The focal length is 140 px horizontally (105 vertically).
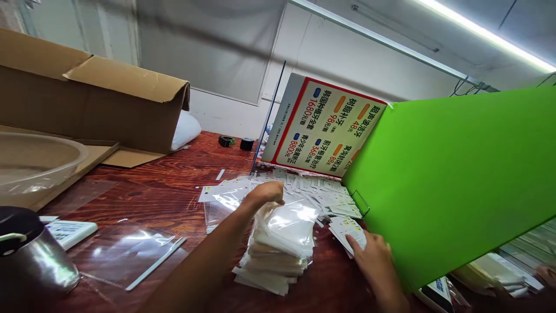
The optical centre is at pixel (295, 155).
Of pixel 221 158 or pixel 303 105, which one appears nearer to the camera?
pixel 303 105

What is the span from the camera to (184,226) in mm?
356

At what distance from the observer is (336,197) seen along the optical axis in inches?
24.72

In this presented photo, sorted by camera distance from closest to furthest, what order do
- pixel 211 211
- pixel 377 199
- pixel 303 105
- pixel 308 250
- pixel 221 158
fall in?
1. pixel 308 250
2. pixel 211 211
3. pixel 377 199
4. pixel 303 105
5. pixel 221 158

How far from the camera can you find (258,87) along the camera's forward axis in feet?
5.624

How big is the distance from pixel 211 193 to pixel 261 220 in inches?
10.50

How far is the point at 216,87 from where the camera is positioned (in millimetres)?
1668

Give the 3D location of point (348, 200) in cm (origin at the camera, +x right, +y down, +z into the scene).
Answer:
(24.4, 28.0, 64.0)

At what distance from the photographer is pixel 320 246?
0.403m

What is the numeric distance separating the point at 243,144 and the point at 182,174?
483 millimetres

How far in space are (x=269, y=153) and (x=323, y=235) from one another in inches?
22.28

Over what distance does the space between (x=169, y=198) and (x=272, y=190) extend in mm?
365

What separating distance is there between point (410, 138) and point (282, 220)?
0.645m

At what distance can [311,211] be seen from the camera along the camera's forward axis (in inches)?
16.25

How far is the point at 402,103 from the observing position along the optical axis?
586 millimetres

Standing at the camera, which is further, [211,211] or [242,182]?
[242,182]

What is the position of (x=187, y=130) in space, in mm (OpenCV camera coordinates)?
(-595, -178, 754)

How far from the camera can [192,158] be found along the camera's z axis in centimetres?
69.5

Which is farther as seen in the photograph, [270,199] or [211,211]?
[211,211]

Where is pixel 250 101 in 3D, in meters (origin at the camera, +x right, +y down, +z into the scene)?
(-0.579, -0.913, 1.753)

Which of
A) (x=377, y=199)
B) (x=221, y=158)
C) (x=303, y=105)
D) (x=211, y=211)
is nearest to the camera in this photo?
(x=211, y=211)

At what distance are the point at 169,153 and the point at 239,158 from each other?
12.98 inches

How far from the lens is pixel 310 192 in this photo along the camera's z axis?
614mm
